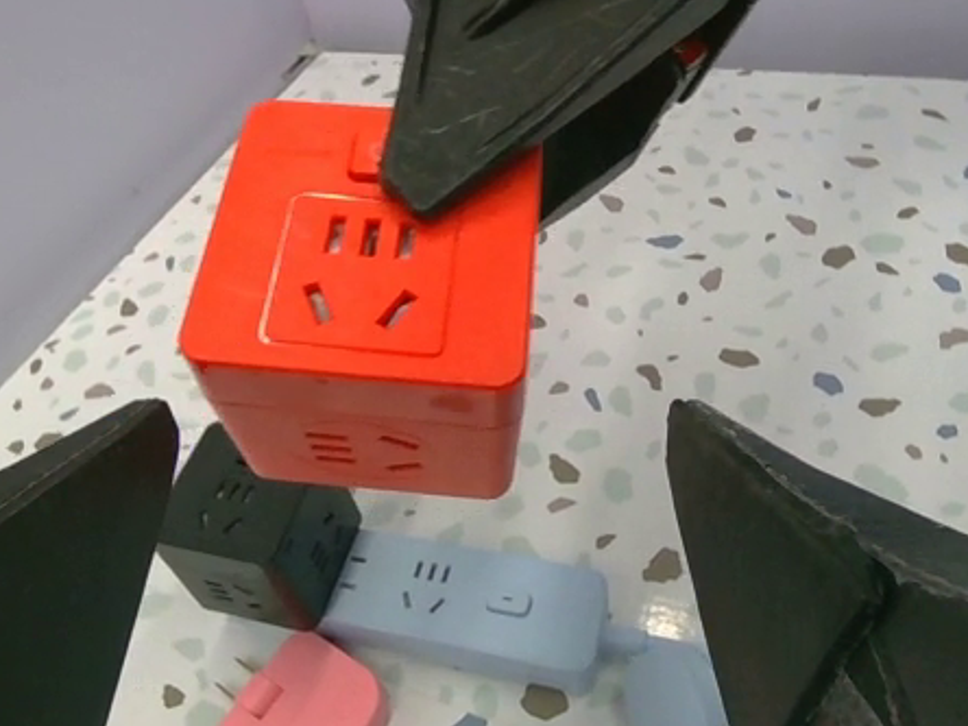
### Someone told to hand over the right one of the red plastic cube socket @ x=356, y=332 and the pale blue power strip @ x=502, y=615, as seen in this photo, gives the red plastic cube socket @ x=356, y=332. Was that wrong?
yes

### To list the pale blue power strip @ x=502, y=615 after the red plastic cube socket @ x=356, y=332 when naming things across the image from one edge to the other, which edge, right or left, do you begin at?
left

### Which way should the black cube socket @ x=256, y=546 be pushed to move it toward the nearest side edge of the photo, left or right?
left

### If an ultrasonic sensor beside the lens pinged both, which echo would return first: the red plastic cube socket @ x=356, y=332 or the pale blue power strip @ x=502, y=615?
the red plastic cube socket

